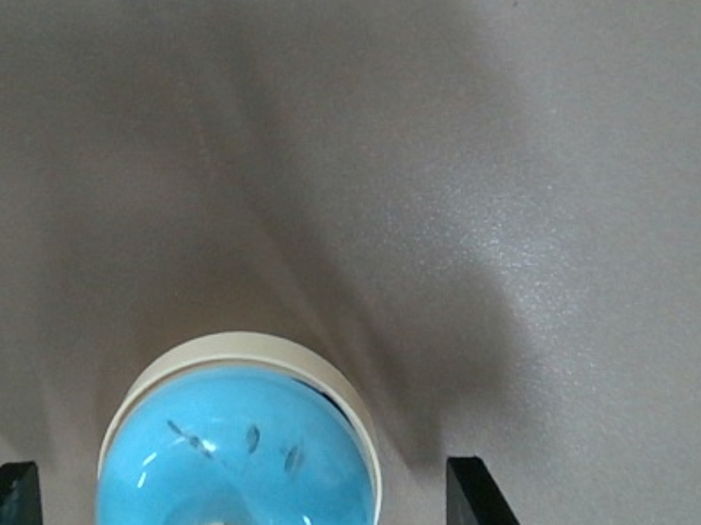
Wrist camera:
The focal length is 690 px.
Give me the range from the camera to the spot at (x=566, y=88). Use cm.
Answer: 14.6
Let me check the distance from the spot at (x=121, y=509) to the spot at (x=552, y=298). Use cm.
Answer: 10.0
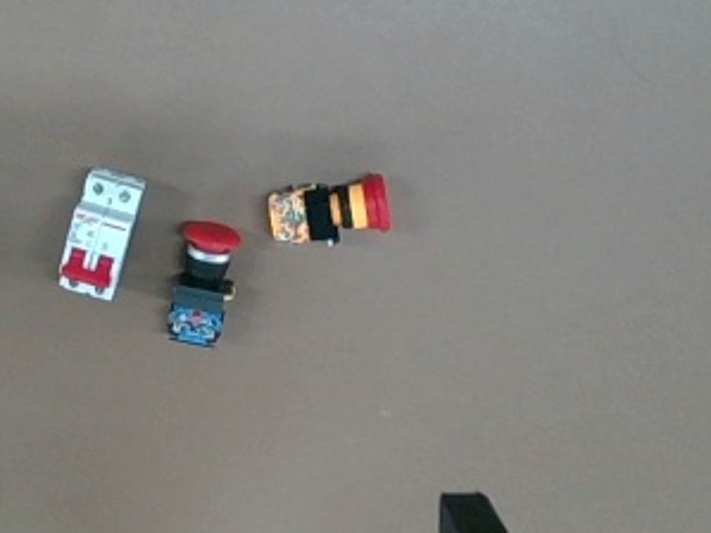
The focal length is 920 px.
Give me the range from the camera to the spot at (x=13, y=324). Use cm.
Answer: 62.4
Let me check the distance from the spot at (x=13, y=324) to the spot at (x=481, y=215). Use cm.
Answer: 33.1
